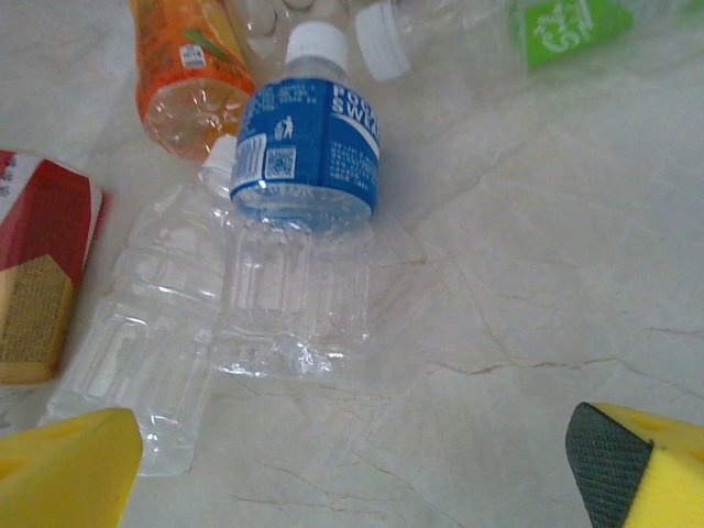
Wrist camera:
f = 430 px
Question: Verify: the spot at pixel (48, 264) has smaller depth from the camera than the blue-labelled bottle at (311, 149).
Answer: no

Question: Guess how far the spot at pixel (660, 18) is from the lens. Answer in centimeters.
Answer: approx. 17.4 centimeters

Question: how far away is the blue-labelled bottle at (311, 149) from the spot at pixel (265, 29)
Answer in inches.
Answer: approx. 3.9 inches

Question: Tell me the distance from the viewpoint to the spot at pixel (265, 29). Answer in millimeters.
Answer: approx. 219 millimeters

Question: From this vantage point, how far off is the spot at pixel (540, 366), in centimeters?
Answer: approx. 16.6 centimeters

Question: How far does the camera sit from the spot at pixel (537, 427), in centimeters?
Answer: approx. 16.2 centimeters

